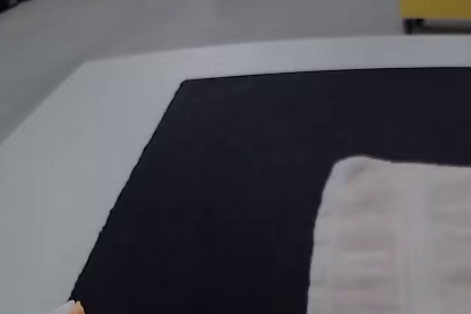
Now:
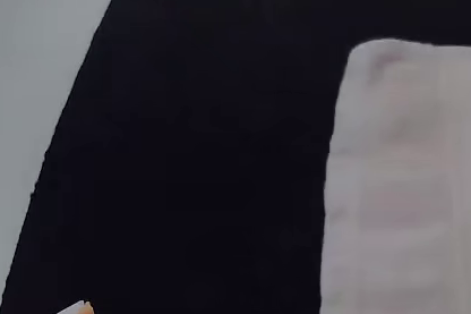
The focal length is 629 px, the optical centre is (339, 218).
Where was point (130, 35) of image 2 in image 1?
[167, 129]
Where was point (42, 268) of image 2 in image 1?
[101, 246]
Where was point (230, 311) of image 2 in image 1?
[239, 267]
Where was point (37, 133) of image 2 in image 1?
[96, 178]
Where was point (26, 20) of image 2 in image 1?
[78, 114]
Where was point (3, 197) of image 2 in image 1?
[68, 211]
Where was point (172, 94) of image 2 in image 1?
[201, 163]
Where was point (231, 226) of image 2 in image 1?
[242, 228]
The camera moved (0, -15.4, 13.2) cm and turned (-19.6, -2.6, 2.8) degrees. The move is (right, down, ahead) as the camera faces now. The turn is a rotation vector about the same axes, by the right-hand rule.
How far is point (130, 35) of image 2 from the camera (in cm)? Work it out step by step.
Match in image 1: (167, 129)
Lens distortion: too large to triangulate
Estimated depth ≈ 44.9 cm
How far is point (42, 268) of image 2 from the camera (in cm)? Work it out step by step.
Match in image 1: (101, 246)
Lens distortion: too large to triangulate
Estimated depth ≈ 31.5 cm
